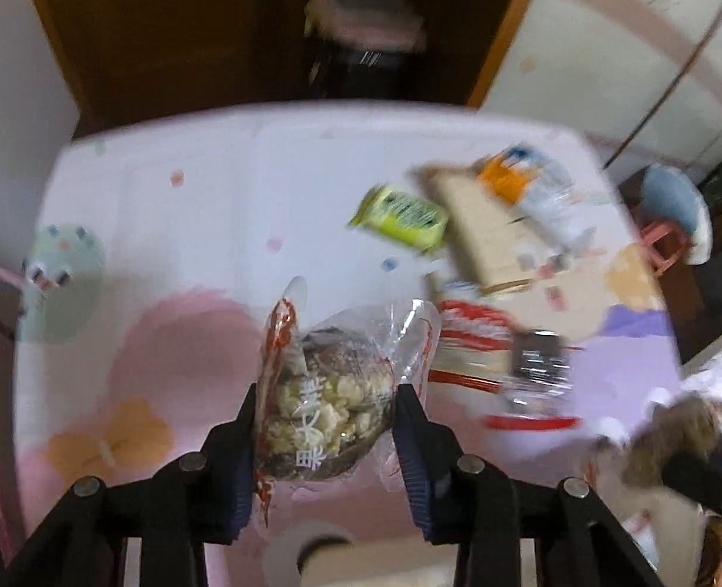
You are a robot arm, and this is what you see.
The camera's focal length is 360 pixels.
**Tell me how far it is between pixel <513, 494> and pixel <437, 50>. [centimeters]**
approx 99.4 cm

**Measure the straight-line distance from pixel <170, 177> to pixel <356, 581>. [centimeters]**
Around 35.0 cm.

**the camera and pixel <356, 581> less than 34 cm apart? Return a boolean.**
True

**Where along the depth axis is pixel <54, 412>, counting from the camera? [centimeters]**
Somewhere near 19.8 cm.

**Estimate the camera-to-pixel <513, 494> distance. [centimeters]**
6.8 cm, roughly.

